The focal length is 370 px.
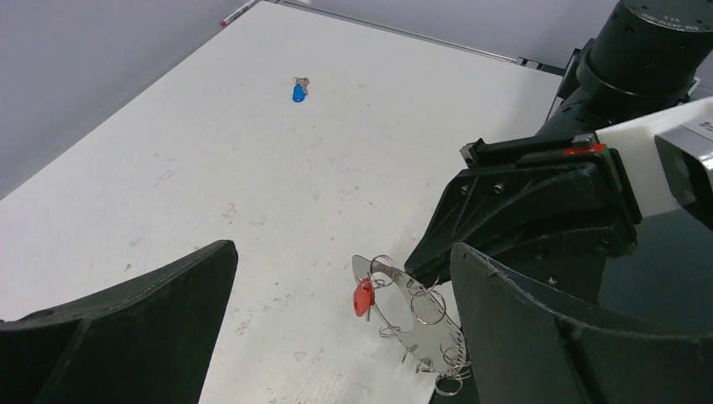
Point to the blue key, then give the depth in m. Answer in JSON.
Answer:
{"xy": [298, 92], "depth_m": 0.670}

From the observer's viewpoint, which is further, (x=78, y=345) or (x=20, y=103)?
(x=20, y=103)

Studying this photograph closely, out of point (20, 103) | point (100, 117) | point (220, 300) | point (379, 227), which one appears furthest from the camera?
point (100, 117)

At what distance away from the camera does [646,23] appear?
197mm

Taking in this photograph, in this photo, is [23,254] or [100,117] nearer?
[23,254]

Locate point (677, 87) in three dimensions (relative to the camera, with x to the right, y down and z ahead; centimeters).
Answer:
(19.5, -7.2, 21.7)

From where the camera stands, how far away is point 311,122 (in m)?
0.627

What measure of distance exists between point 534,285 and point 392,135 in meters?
0.520

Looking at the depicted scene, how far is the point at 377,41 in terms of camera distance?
0.751m

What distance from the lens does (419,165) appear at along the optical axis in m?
0.558

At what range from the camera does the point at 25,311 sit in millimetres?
464

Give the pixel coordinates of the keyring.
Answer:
(414, 313)

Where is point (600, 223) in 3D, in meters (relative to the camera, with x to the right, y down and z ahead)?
(0.134, 0.009, 0.195)

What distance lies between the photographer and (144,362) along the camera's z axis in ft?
0.279

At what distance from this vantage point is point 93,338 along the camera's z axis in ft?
0.225

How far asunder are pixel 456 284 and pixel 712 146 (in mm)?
120

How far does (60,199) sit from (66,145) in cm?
13.6

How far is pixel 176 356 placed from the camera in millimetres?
100

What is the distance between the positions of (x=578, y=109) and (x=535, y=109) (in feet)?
1.333
